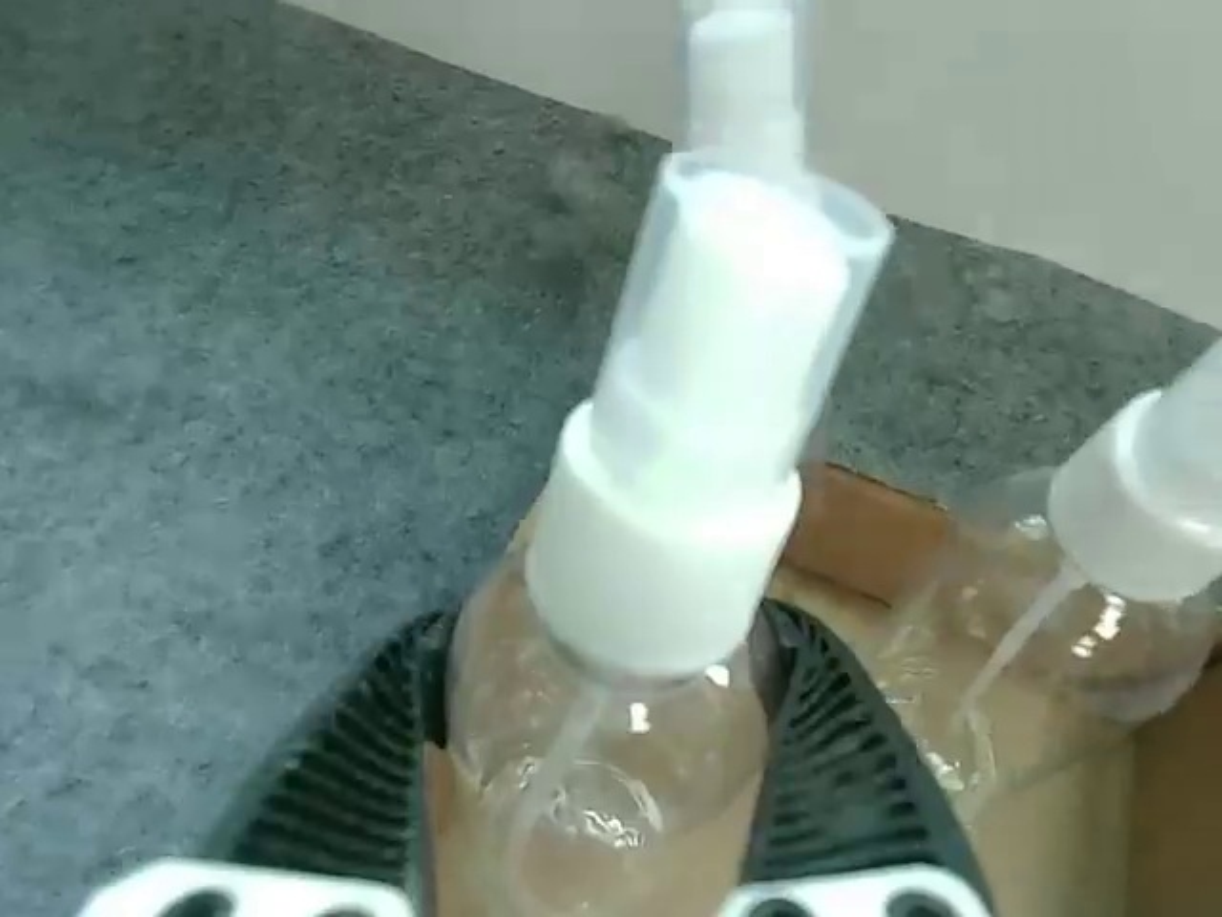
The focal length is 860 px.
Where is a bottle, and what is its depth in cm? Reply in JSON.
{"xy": [1058, 621], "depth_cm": 12.5}
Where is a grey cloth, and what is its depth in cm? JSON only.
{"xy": [312, 258], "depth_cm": 28.7}
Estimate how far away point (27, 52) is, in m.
0.350
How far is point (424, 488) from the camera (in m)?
0.237
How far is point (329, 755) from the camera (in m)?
0.085
